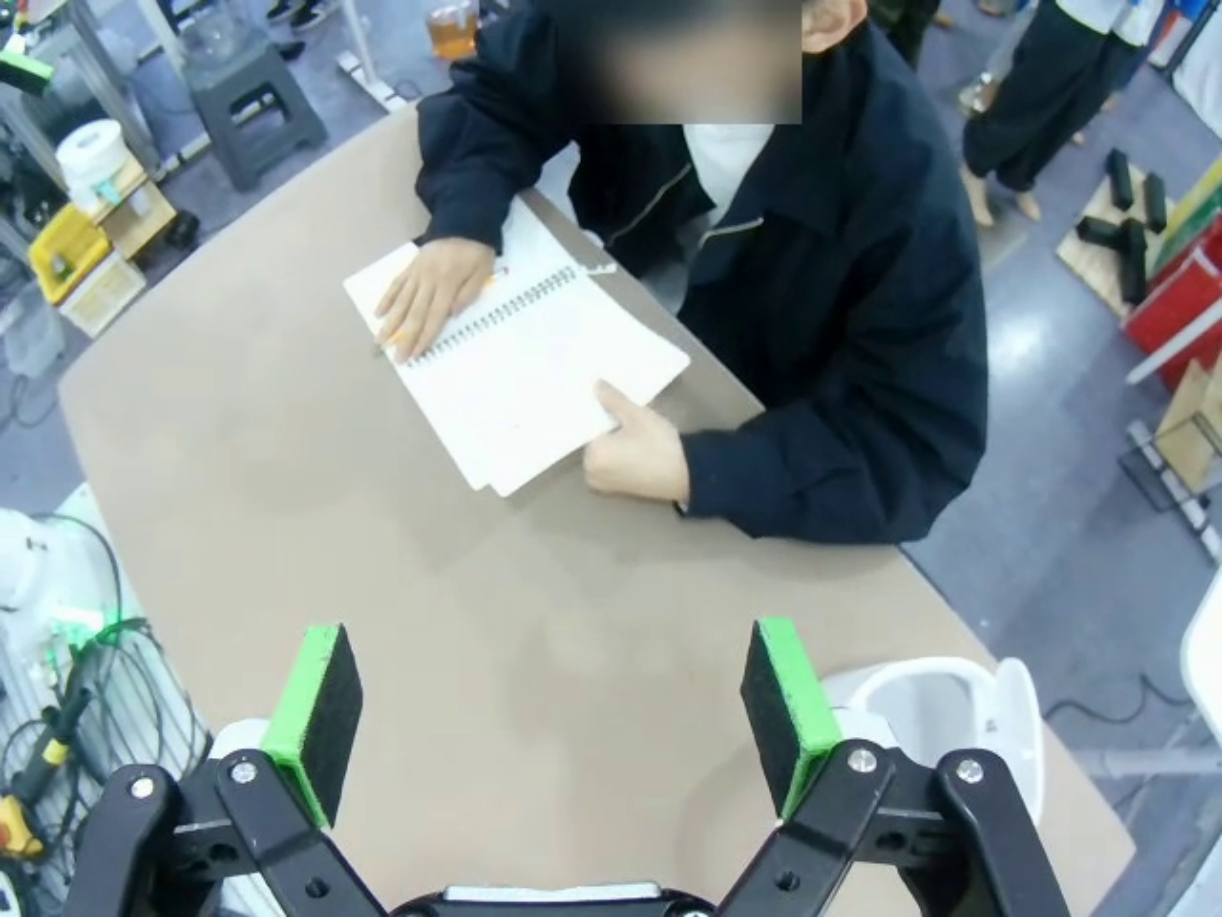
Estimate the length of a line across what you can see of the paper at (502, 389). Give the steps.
Physical span ≈ 22.7 cm
Edge pixels: (447, 449), (598, 286)
Span in pixels = √((598 - 447)² + (449 - 286)²) = 222 px
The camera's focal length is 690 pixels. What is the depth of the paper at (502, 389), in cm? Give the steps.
Distance = focal length × physical span / span in pixels = 690 × 22.7 / 222 = 70.6 cm
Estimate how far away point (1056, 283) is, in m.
1.69
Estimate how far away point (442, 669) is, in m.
0.57
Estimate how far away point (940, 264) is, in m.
0.47
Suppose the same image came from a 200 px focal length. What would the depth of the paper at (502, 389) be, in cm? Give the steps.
Distance = focal length × physical span / span in pixels = 200 × 22.7 / 222 = 20.5 cm
